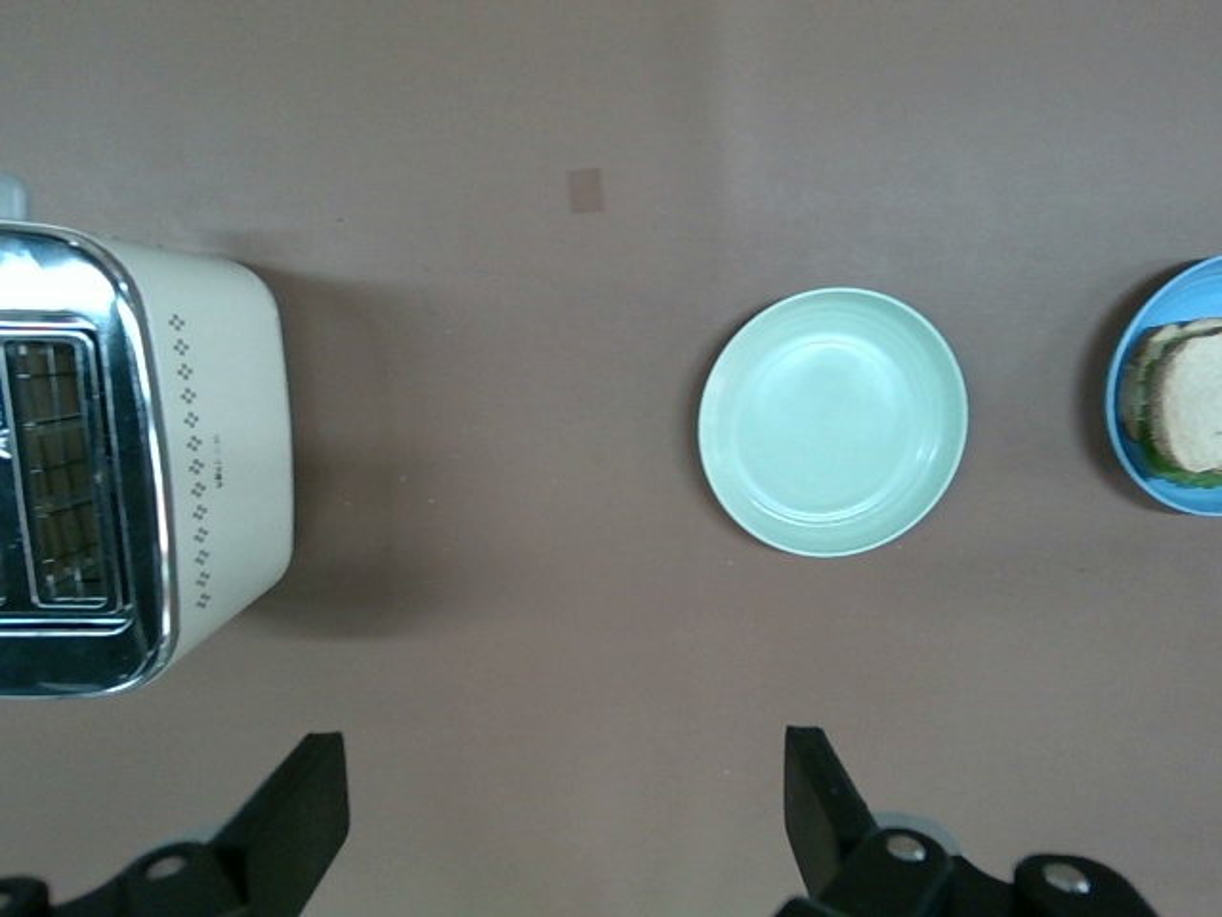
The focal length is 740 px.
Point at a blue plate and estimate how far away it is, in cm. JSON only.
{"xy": [1169, 300], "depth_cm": 54.6}
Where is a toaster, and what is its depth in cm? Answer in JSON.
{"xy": [115, 459], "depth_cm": 37.2}
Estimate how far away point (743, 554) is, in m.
0.581
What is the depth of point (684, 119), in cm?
52.1
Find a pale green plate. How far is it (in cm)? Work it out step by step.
Position in the image: (835, 423)
Edges: (697, 423), (967, 423)
Apparent size = 967 - 697 = 270 px
Actual size ≈ 20.1 cm
Distance = focal length · actual size / apparent size = 740 · 20.1 / 270 = 55.1 cm
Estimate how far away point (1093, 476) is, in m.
0.577
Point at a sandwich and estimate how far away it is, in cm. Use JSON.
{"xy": [1188, 400], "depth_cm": 53.4}
